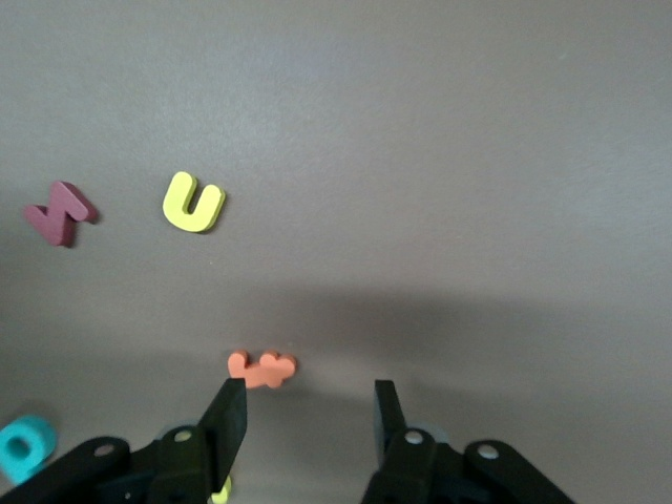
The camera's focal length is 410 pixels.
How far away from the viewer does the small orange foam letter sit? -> 7.6 inches
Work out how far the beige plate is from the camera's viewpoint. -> not in the image
